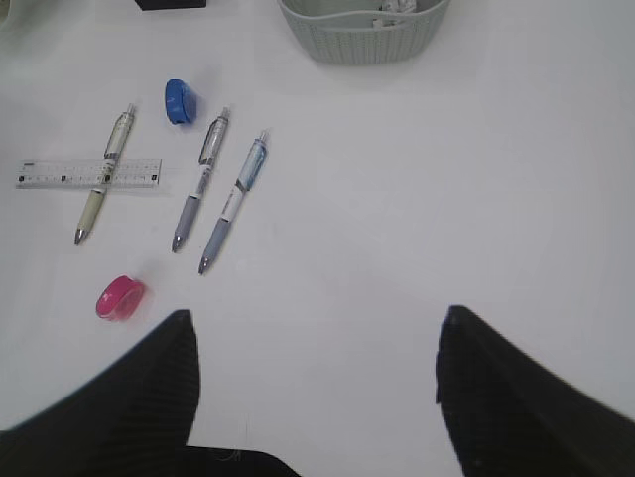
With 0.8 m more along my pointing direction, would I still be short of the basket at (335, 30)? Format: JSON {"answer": false}
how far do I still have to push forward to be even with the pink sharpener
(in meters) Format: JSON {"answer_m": 0.266}
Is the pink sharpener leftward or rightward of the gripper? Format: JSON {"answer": "left"}
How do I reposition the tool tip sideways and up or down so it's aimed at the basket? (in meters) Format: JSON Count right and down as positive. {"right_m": 0.024, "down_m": -0.048}
